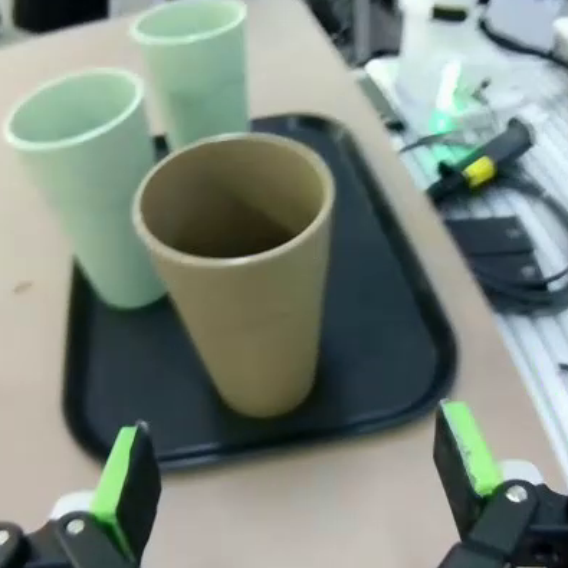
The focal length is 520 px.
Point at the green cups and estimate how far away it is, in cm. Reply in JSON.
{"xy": [88, 184], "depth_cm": 28.4}
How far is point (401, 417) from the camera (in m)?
0.298
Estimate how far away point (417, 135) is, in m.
0.753
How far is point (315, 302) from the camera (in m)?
0.244
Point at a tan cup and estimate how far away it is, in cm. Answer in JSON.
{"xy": [240, 269], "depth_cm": 19.7}
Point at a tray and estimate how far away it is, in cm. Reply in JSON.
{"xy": [383, 322], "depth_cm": 35.8}
